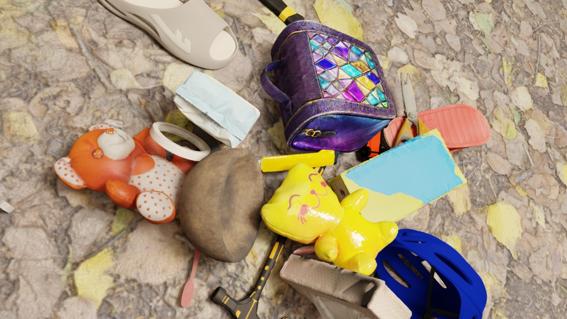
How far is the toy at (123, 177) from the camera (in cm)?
57.5
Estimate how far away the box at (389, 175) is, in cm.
74.2
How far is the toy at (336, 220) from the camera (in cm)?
63.1
